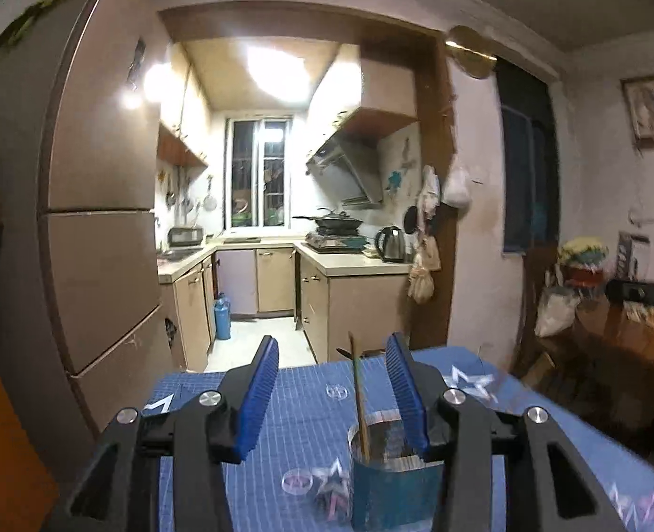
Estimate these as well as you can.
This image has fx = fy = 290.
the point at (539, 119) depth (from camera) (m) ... 1.5
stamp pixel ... No stamp in this image.
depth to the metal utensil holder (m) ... 0.2
